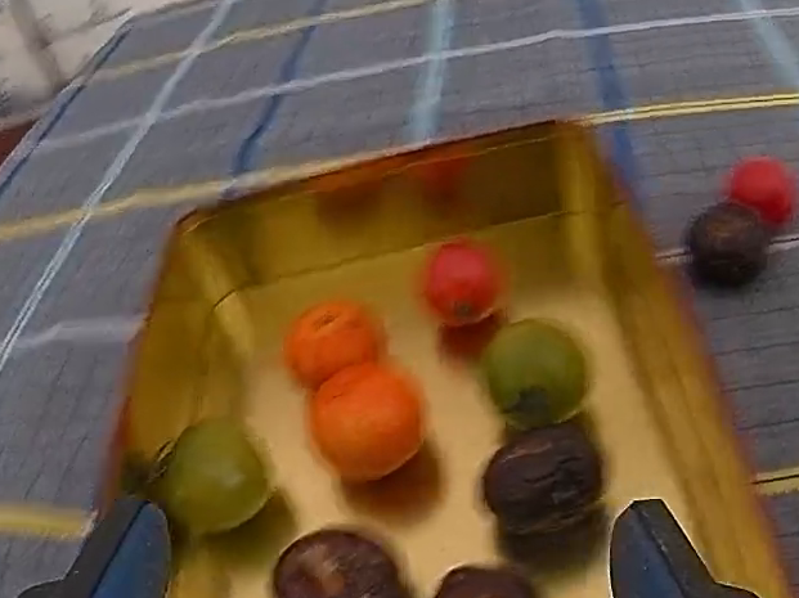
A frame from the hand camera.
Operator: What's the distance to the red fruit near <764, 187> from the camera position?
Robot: 28.5 centimeters
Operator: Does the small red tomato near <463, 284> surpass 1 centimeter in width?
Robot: yes
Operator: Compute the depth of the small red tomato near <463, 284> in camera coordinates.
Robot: 29.0 centimeters
